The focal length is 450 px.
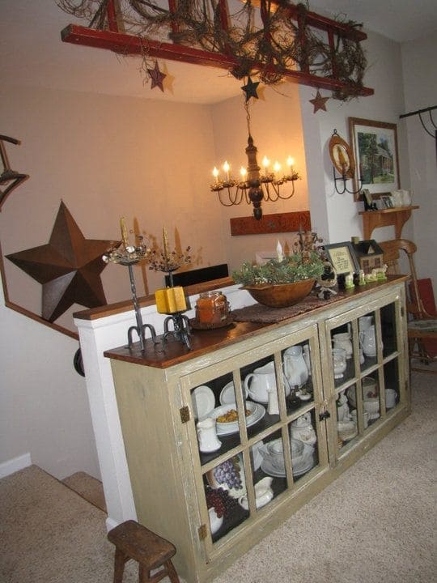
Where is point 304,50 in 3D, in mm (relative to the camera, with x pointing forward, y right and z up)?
(2740, 520, 1453)

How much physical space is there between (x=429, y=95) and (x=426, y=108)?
195mm

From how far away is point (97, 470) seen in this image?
3176mm

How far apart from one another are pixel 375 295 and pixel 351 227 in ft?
2.82

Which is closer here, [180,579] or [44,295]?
[180,579]

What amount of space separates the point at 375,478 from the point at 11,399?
2036mm

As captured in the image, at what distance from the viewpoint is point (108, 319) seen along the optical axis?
1817mm

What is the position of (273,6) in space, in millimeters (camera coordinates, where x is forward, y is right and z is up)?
(2562, 308, 1610)

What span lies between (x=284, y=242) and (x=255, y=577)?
3.19m

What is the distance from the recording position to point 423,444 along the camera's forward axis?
2.46 meters

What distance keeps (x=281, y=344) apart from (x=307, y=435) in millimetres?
495

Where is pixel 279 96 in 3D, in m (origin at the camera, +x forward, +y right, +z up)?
(4.25, 0.57, 1.82)

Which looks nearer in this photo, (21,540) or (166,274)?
(21,540)

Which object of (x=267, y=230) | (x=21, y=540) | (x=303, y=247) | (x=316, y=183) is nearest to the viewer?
(x=21, y=540)

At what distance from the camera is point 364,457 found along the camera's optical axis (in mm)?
2387

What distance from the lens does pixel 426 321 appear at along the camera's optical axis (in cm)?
317

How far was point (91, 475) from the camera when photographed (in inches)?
120

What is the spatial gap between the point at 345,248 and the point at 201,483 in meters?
1.65

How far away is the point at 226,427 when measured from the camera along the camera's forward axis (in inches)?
70.2

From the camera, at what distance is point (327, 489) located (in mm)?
2160

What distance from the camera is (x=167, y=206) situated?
4.62 meters

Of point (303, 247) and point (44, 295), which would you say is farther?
point (44, 295)

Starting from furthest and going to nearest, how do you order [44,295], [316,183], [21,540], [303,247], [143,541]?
[44,295]
[316,183]
[303,247]
[21,540]
[143,541]
